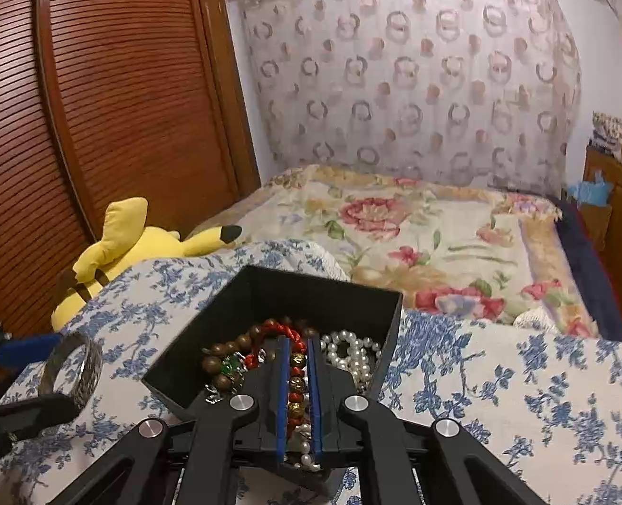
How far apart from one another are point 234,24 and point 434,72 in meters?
1.48

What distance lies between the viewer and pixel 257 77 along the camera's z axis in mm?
1926

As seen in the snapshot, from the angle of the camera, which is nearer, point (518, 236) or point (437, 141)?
point (518, 236)

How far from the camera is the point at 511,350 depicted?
7.23 inches

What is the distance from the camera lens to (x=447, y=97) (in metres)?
1.52

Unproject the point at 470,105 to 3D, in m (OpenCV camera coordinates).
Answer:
(1.006, -0.940, 1.477)

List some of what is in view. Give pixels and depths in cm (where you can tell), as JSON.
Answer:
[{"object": "flowered bedspread", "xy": [418, 243], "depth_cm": 85.0}, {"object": "wooden wardrobe", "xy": [62, 95]}, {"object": "open box", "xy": [261, 285], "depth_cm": 23.6}, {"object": "red beaded bracelet", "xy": [296, 398]}, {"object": "bangle", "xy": [86, 366]}]

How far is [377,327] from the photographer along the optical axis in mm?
202

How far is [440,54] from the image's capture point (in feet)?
4.54

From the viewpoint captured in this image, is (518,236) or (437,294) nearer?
(437,294)

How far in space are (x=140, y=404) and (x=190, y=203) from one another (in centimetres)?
102.9

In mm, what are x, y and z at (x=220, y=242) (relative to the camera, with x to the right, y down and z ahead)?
(-223, -25, 704)

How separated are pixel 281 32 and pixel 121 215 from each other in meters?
1.87

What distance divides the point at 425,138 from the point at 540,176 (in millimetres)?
848

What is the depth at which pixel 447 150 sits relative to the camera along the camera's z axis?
67.17 inches

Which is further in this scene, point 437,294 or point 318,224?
point 318,224

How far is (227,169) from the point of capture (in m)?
1.28

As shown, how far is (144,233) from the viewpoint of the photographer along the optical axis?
636 millimetres
